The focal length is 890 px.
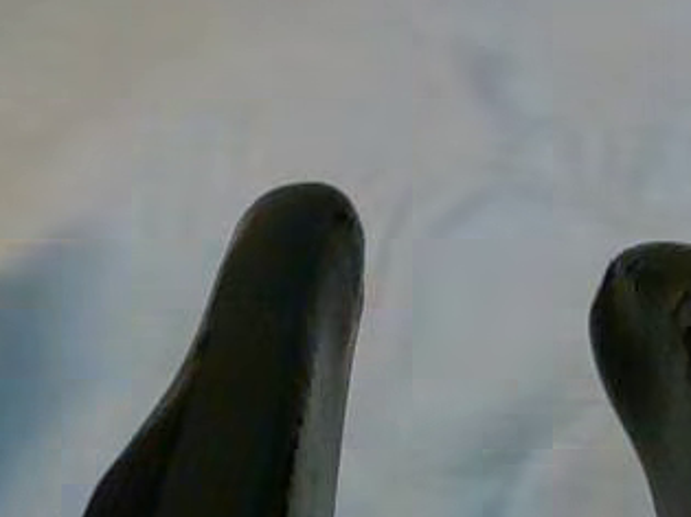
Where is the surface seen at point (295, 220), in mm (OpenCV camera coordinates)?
(-5, -4, 94)

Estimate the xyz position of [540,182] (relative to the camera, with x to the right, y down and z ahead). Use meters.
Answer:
(0.071, -0.028, 0.317)

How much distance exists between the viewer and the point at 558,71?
0.373m

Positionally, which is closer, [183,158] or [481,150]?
[481,150]

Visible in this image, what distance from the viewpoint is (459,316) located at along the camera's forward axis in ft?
0.921

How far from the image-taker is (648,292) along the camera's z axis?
0.088m

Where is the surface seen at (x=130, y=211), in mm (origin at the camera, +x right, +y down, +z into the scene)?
(-89, -20, 376)

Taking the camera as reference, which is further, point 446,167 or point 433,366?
point 446,167

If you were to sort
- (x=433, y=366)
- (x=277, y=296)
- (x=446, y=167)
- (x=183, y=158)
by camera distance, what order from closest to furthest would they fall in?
(x=277, y=296) < (x=433, y=366) < (x=446, y=167) < (x=183, y=158)

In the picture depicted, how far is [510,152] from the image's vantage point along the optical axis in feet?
1.102

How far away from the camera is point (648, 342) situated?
8.6cm

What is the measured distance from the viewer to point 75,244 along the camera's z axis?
0.365 metres

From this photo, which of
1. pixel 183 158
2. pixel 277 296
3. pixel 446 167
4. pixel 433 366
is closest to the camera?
pixel 277 296

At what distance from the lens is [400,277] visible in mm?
300

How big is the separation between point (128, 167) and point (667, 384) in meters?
0.351

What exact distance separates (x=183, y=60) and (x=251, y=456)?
0.447 meters

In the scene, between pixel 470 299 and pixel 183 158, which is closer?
pixel 470 299

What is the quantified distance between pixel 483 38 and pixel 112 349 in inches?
8.78

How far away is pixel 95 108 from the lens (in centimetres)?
46.4

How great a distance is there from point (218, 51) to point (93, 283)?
18.6 cm

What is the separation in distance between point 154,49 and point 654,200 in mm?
320

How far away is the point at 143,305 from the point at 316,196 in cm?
23.6

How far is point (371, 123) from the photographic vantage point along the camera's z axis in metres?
0.380
